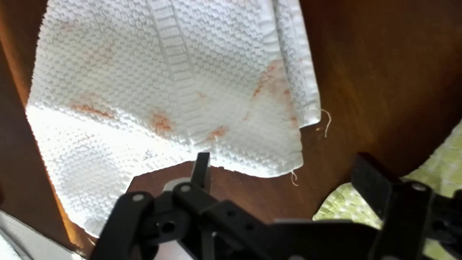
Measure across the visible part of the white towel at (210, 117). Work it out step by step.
Real size ≈ 20.8 cm
Opposite edges: (27, 117), (320, 117)
Size in the image = 320 − 27 = 293 px
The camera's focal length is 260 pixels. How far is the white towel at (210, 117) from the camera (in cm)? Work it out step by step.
Depth = focal length × real size ÷ size in the image = 260 × 20.8 ÷ 293 = 18.5 cm
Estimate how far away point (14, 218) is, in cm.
28.0
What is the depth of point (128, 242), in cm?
8.4
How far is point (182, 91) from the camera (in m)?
0.180
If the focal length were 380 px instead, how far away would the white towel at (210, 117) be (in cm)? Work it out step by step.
Depth = focal length × real size ÷ size in the image = 380 × 20.8 ÷ 293 = 27.0 cm
